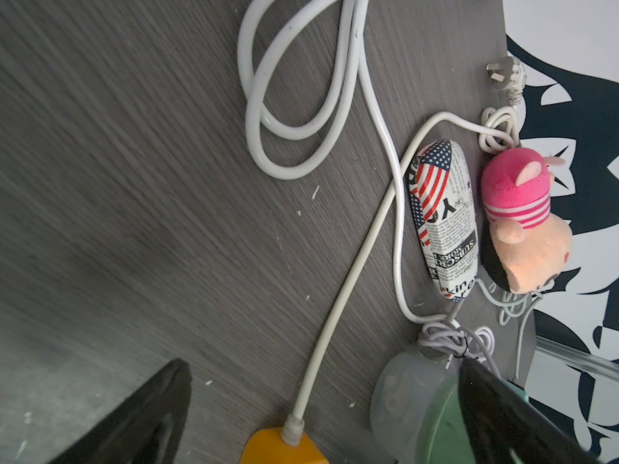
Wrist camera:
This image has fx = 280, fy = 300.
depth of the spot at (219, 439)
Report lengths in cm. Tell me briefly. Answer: The spot at (219, 439) is at a depth of 16 cm.
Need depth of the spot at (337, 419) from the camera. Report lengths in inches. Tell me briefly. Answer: The spot at (337, 419) is at a depth of 9 in.
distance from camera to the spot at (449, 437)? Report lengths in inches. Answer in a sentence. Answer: The distance from the camera to the spot at (449, 437) is 8 in.
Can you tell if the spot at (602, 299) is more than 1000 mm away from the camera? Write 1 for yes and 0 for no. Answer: 0
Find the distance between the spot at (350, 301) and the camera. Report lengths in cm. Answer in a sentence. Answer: From the viewpoint of this photo, the spot at (350, 301) is 21 cm away.
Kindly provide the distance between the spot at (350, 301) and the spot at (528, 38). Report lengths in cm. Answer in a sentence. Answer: The distance separating the spot at (350, 301) and the spot at (528, 38) is roughly 42 cm.
